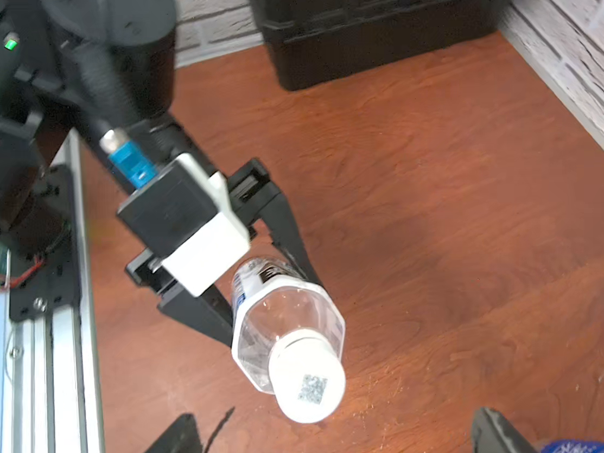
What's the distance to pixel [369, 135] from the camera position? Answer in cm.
about 52.9 centimeters
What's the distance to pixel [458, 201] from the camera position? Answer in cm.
about 47.3 centimeters
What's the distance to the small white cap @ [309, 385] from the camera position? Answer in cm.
about 14.8 centimeters
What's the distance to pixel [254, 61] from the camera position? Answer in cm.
about 61.1 centimeters
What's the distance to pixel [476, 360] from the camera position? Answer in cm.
about 38.2 centimeters
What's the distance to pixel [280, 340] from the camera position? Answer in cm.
about 16.1 centimeters
